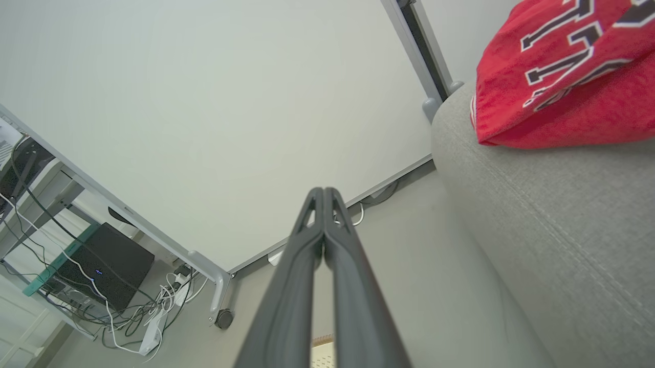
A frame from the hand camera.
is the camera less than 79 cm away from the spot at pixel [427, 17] Yes.
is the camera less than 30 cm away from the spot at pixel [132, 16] No.
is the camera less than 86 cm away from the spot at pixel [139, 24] Yes.
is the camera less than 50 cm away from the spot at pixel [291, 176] No.
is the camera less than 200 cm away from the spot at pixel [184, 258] Yes.
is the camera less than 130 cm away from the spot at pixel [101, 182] Yes.
